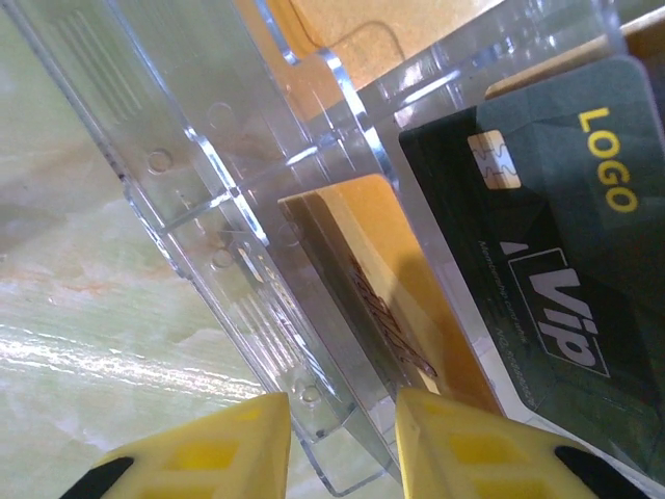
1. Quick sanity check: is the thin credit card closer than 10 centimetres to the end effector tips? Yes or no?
Yes.
